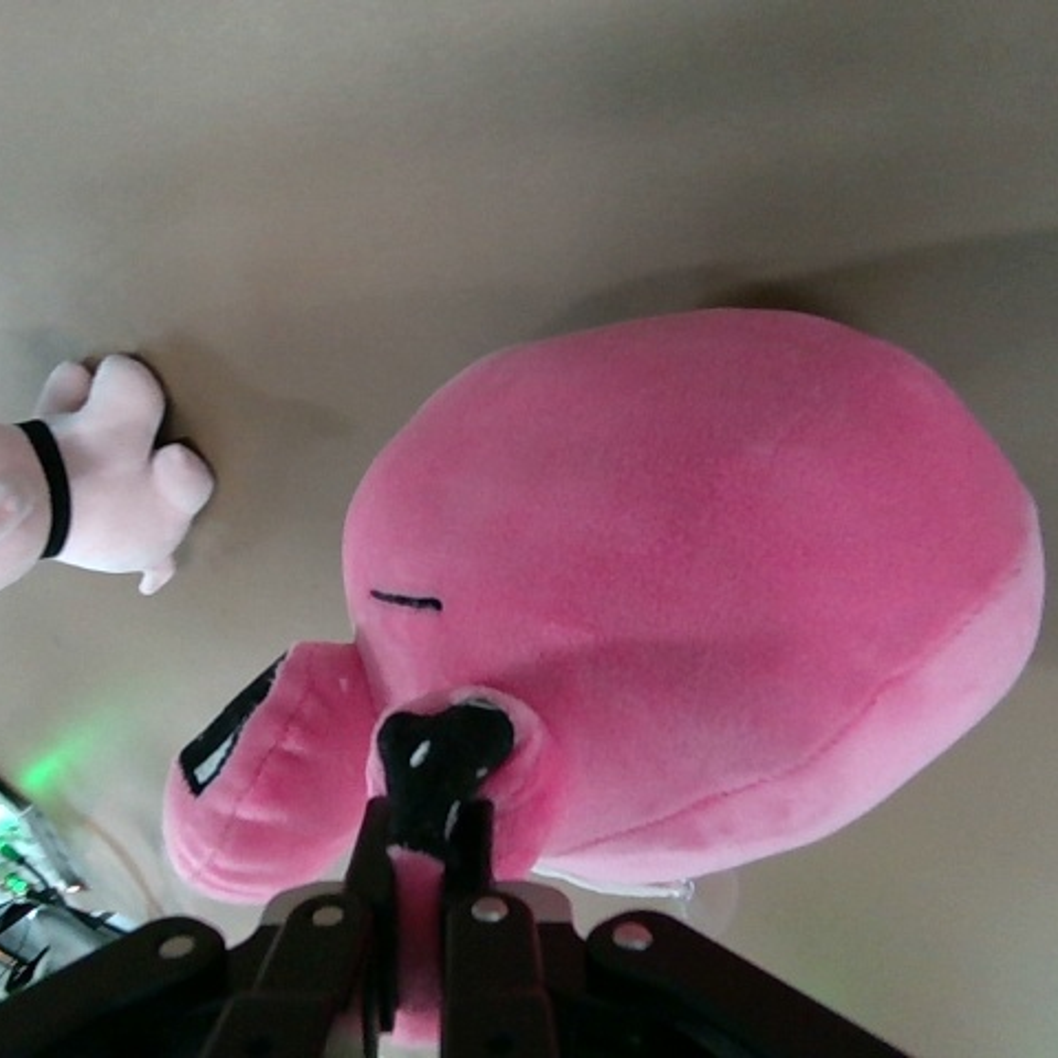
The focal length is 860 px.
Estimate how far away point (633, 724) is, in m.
0.166
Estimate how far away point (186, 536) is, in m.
0.542
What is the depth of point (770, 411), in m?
0.191
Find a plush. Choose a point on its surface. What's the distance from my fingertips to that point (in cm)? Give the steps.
Where the fingertips would meet: pixel (429, 843), depth ~ 16.4 cm
Plush: pixel (717, 556), depth ~ 17.5 cm
Ahead = object depth - fingertip depth = 17.5 - 16.4 = 1.1 cm
Right of the fingertips ~ 5.8 cm
Down from the fingertips ~ -5.5 cm
Straight-line distance = sqrt(ahead**2 + right**2 + down**2) = sqrt(1.1**2 + 5.8**2 + (-5.5)**2) = 8.1 cm
